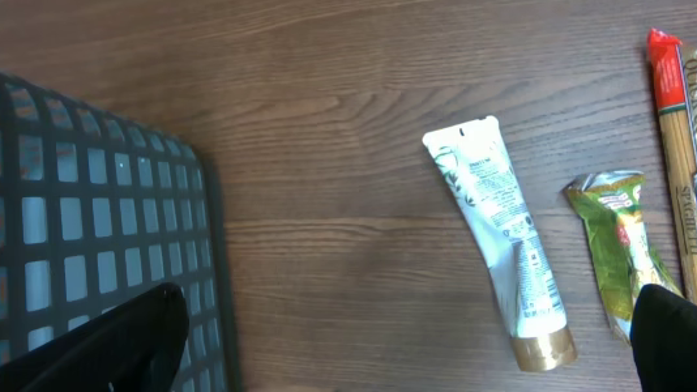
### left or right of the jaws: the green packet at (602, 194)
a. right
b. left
a.

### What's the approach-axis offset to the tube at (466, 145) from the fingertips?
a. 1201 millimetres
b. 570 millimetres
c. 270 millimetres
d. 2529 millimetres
c.

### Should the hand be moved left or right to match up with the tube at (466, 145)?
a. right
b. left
a.

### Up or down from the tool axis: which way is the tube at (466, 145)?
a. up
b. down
b.

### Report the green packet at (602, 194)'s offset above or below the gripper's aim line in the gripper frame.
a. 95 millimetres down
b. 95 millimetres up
a.

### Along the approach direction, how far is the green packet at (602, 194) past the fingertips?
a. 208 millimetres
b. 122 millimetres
a.

